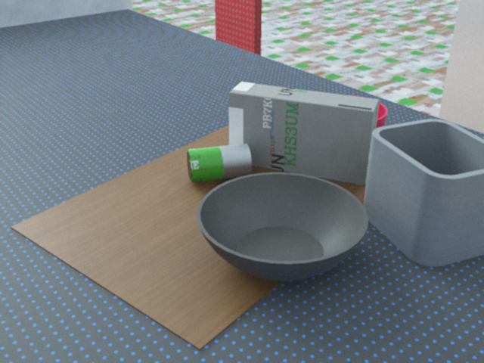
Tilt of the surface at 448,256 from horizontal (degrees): 90
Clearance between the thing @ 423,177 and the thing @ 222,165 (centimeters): 12
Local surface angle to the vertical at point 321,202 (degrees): 32
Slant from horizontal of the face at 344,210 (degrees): 61
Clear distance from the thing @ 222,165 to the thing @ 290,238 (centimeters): 6
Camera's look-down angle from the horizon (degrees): 29
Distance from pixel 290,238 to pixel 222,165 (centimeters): 12
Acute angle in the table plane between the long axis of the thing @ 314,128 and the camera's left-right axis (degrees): 21
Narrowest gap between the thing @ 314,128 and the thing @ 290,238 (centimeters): 7
